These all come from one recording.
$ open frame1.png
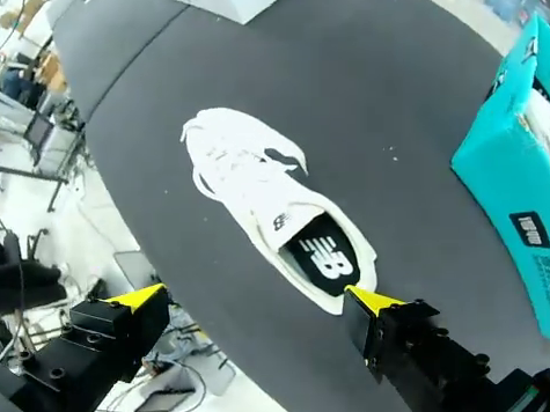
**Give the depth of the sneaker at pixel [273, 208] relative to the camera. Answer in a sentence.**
The camera sees the sneaker at pixel [273, 208] at a depth of 20.6 cm.

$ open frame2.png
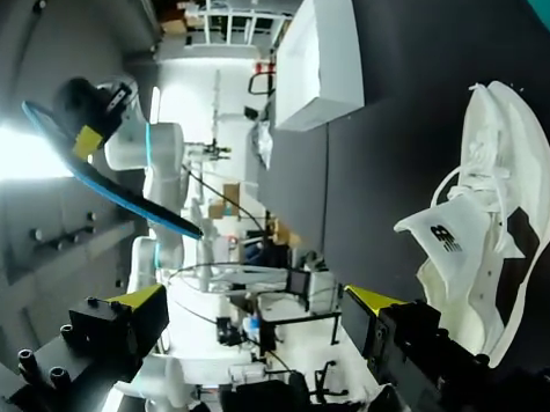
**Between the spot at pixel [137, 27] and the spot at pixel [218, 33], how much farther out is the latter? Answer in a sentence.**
Seen from the camera, the spot at pixel [218, 33] lies further off than the spot at pixel [137, 27] by about 108.1 cm.

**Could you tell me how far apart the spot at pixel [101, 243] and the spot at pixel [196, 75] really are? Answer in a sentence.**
As the crow flies, the spot at pixel [101, 243] to the spot at pixel [196, 75] is 377.5 cm.

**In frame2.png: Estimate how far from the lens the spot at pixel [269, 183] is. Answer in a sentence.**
The spot at pixel [269, 183] appears at a camera distance of 145.4 cm.

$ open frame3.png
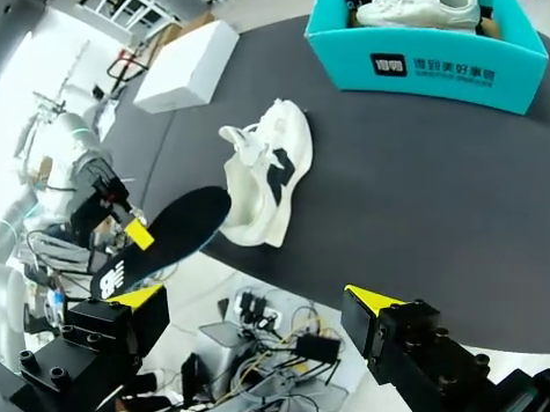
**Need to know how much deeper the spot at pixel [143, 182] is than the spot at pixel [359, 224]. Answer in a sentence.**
The depth of the spot at pixel [143, 182] minus the depth of the spot at pixel [359, 224] comes out to 38.7 cm.

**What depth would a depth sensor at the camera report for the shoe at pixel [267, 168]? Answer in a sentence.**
The camera is separated from the shoe at pixel [267, 168] by 39.2 cm.

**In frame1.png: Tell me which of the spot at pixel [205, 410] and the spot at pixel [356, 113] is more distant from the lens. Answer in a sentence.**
Of the spot at pixel [205, 410] and the spot at pixel [356, 113], the one farther from the camera is the spot at pixel [205, 410].

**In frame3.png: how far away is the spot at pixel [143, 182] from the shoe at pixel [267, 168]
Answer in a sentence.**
The vector from the shoe at pixel [267, 168] to the spot at pixel [143, 182] has a length of 58.8 cm.

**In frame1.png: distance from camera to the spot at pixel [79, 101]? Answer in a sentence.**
The range from the camera to the spot at pixel [79, 101] is 43.8 cm.

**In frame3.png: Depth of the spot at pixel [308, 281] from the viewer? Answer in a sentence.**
In camera coordinates, the spot at pixel [308, 281] has a depth of 40.7 cm.

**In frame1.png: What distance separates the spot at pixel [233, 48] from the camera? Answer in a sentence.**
The estimated depth of the spot at pixel [233, 48] from the camera is 34.5 cm.

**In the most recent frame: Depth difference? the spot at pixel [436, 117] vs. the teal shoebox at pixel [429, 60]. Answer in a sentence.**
The spot at pixel [436, 117] is farther from the camera than the teal shoebox at pixel [429, 60] by 7.1 cm.

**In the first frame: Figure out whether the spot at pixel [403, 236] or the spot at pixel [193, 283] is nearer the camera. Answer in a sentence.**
Checking the spot at pixel [193, 283] against the spot at pixel [403, 236], the one with less depth is the spot at pixel [403, 236].

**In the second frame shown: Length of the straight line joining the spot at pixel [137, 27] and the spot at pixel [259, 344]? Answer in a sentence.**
A string stretched from the spot at pixel [137, 27] to the spot at pixel [259, 344] would measure 509.3 cm.

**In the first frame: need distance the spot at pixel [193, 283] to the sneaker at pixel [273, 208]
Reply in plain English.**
Straight-line distance, the spot at pixel [193, 283] to the sneaker at pixel [273, 208]: 19.5 cm.

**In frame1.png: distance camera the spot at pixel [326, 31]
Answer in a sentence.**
The camera sees the spot at pixel [326, 31] at a depth of 31.3 cm.

